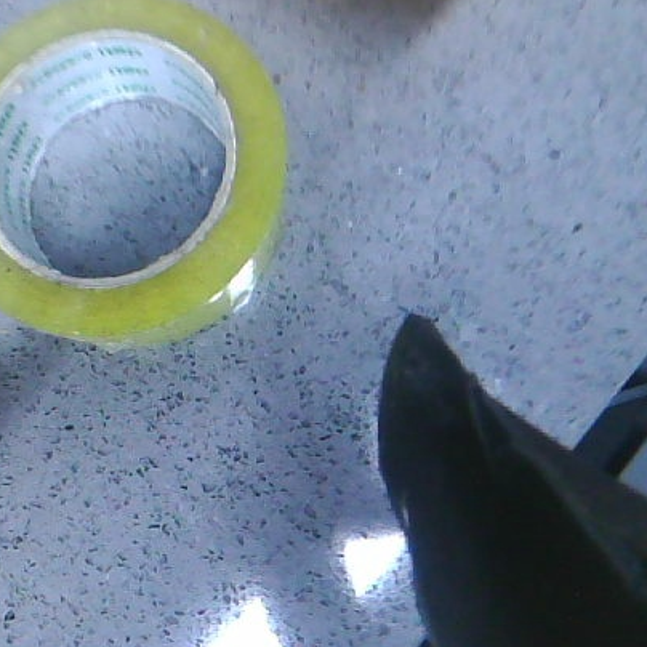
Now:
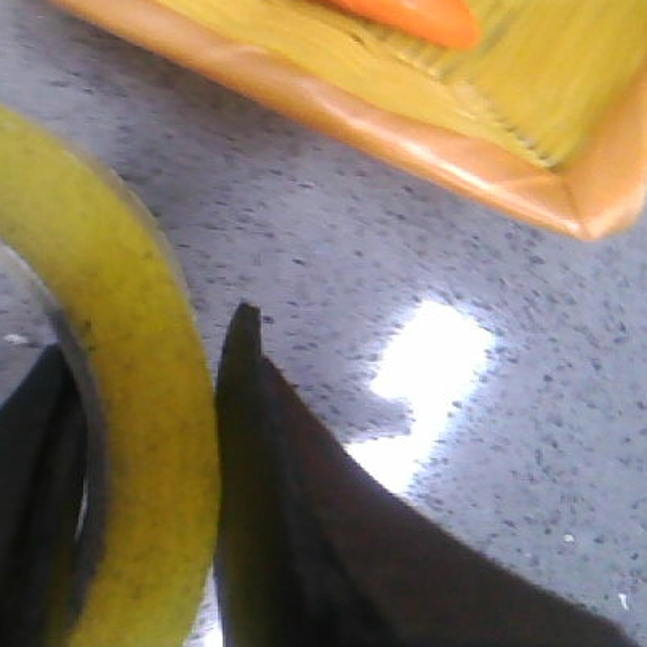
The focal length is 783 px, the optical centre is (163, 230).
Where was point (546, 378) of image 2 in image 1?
[453, 194]
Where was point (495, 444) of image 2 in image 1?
[402, 244]
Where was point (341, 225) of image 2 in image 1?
[298, 58]
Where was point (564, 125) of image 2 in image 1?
out of view
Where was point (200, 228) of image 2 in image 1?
hidden
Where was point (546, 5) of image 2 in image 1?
out of view
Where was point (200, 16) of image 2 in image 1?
out of view
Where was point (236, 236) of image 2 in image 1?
hidden
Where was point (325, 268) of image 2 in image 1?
[279, 91]
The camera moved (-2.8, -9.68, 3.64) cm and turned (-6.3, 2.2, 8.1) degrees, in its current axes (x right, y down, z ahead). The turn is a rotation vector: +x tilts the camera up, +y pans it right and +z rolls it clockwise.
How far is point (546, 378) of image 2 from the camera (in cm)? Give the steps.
Same point in image 1: (453, 194)
Lens distortion: small
Corrected for the turn = (453, 194) rotated by (6.3, -2.2, -8.1) degrees = (409, 70)
Disparity in y = 70 - 378 = -308 px
Pixels from centre = 70 - 230 = -160 px
Depth = (focal length × move down - pixels from centre × move ahead) / disparity = (783 × (-9.68) - (-160) × 3.64) / (-308) = (-7579.44 - (-582.4)) / (-308) = -6997.04 / (-308) = 22.7 cm
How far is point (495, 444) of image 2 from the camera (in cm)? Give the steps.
Same point in image 1: (402, 244)
Lens distortion: small
Corrected for the turn = (402, 244) rotated by (6.3, -2.2, -8.1) degrees = (365, 127)
Disparity in y = 127 - 444 = -317 px
Pixels from centre = 127 - 230 = -103 px
Depth = (focal length × move down - pixels from centre × move ahead) / disparity = (783 × (-9.68) - (-103) × 3.64) / (-317) = (-7579.44 - (-374.92)) / (-317) = -7204.52 / (-317) = 22.7 cm
